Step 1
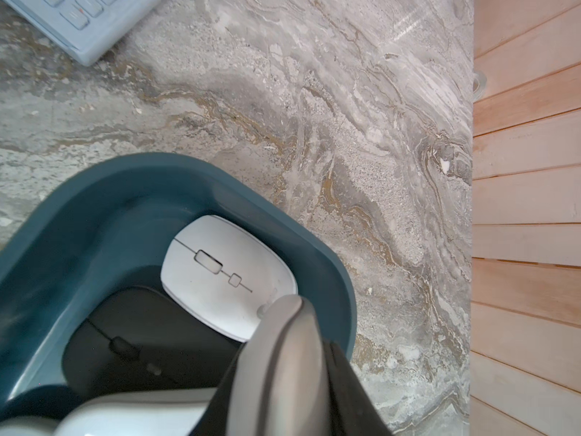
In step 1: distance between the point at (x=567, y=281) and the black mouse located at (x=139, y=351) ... 47 centimeters
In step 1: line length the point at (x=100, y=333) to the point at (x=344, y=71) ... 27 centimeters
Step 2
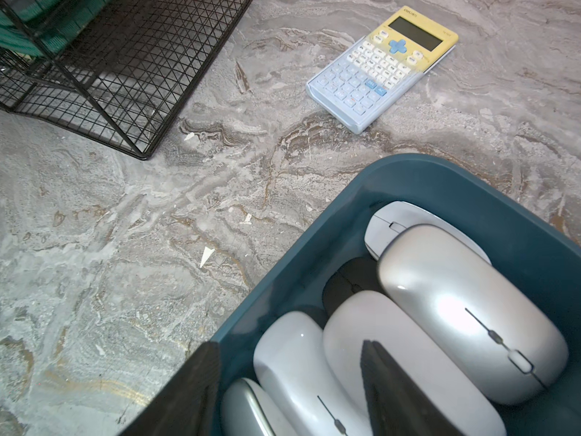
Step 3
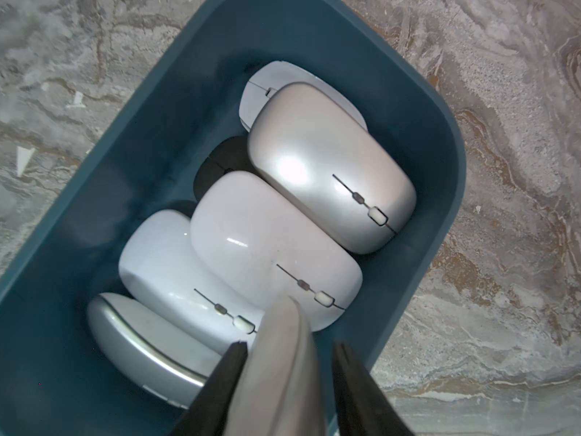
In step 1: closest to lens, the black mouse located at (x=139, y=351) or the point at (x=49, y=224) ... the point at (x=49, y=224)
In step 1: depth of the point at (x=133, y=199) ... 14 centimeters
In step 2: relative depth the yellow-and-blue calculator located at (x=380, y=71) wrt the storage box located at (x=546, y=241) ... 11 centimeters
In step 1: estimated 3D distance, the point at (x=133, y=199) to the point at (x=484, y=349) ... 50 centimeters
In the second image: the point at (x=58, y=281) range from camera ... 23 centimeters
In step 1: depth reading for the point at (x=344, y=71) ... 24 centimeters
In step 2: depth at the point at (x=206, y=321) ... 21 centimeters
